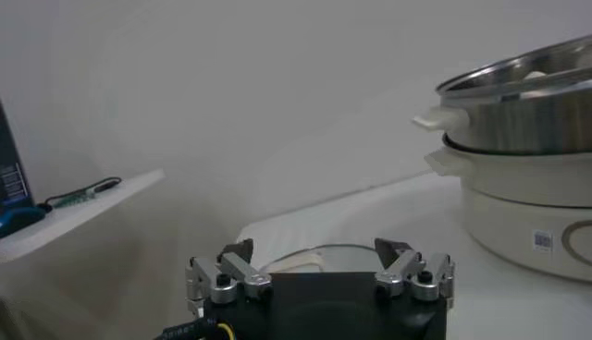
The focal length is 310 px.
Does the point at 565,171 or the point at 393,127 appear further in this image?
the point at 393,127

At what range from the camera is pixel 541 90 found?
26.3cm

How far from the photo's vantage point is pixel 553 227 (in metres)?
0.30

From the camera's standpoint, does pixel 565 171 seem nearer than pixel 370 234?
Yes

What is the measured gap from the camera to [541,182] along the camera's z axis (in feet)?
0.96

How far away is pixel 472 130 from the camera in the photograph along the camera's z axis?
336mm

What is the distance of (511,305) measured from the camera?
30.7 centimetres

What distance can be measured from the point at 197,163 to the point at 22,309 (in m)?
0.77

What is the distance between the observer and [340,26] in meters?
0.65

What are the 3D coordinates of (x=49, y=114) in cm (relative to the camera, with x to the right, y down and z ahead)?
(-61.7, -15.2, 75.6)

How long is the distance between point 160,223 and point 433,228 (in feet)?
2.21

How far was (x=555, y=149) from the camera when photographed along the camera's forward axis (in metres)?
0.27

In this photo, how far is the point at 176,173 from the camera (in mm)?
774

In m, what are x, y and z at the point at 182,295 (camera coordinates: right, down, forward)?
(-0.328, 0.348, 0.878)

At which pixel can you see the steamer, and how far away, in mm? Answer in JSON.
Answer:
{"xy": [518, 185], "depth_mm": 311}

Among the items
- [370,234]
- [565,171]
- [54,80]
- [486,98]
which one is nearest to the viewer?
[565,171]

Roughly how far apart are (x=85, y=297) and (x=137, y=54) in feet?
2.39

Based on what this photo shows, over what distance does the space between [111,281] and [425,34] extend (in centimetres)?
104.8
